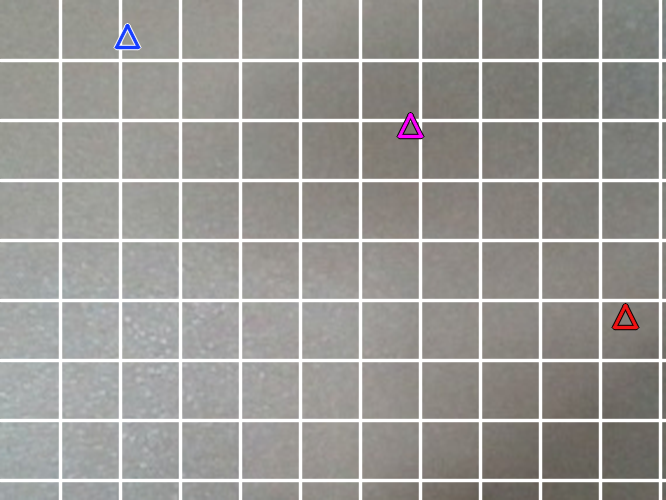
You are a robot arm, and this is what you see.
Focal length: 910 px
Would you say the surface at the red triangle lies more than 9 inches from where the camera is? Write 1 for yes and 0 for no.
0

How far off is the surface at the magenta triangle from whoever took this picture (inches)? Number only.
5.9

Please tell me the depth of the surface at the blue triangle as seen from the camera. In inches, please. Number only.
6.1

